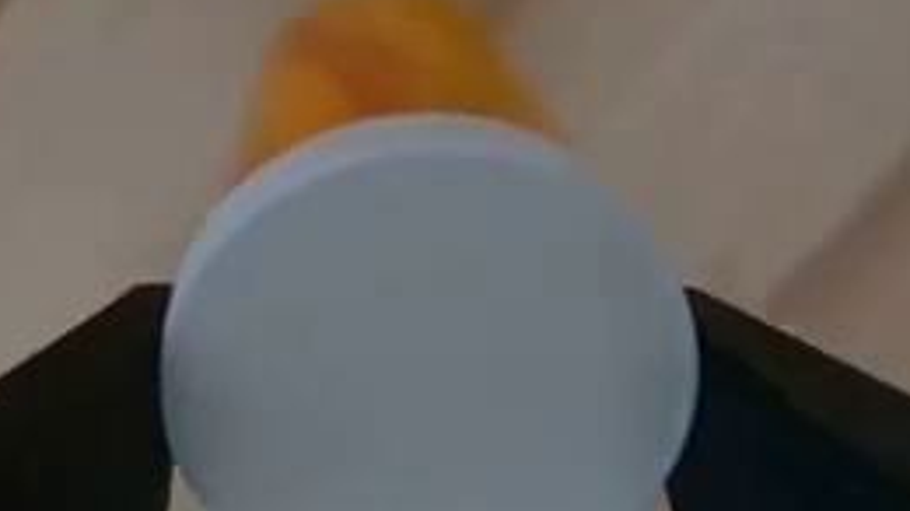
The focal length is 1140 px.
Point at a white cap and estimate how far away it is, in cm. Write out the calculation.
Position in the image: (432, 351)
Edge pixels: (166, 358), (694, 358)
Size in pixels = 694 − 166 = 528 px
True size ≈ 4.3 cm
Depth = focal length × true size ÷ size in pixels = 1140 × 4.3 ÷ 528 = 9.3 cm
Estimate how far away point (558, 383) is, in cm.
9.3
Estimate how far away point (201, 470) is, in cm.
9.5
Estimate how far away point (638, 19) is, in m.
0.180
